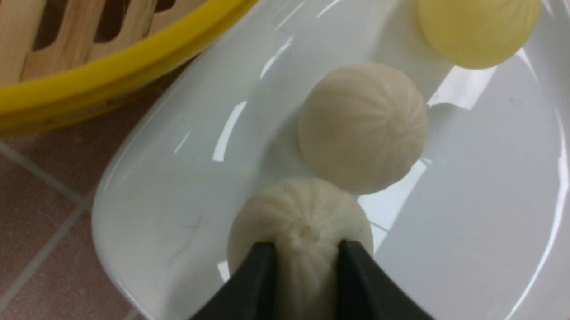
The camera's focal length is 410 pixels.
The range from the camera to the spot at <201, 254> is 15.7 cm.
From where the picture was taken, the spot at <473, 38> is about 16.4 cm away.
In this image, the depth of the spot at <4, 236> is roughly 13.6 cm.
